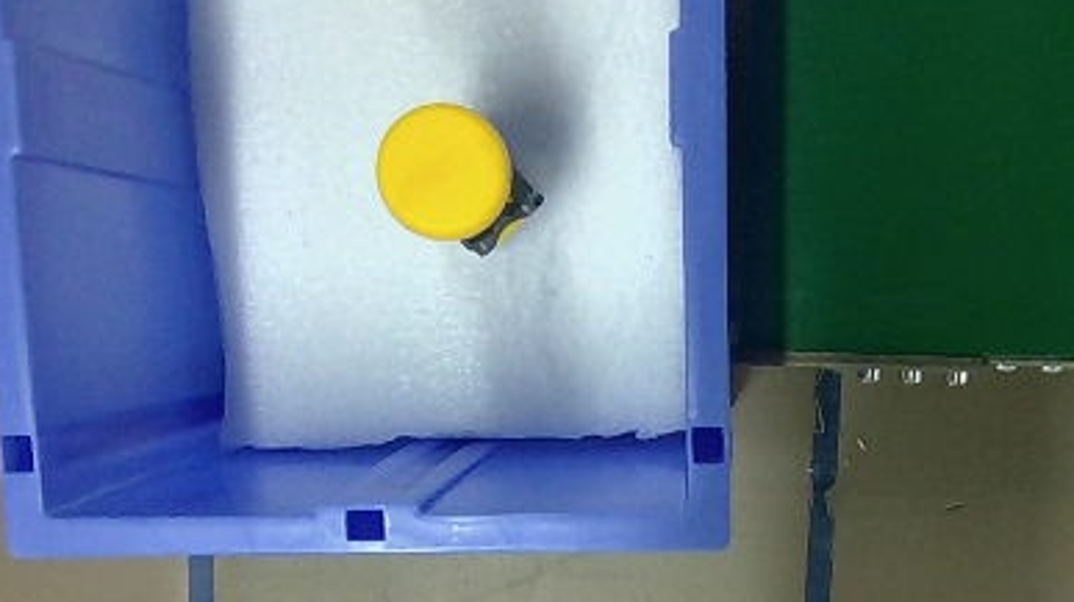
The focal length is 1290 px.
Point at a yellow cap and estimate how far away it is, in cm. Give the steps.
Location: (445, 159)
Edges: (445, 104), (445, 239)
Span in the image = 239 - 104 = 135 px
Real span: about 3.8 cm
Distance = focal length * real span / span in the image = 1290 * 3.8 / 135 = 36.3 cm
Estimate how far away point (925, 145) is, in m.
0.405
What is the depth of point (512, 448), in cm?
45.7
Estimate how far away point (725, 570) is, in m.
0.498
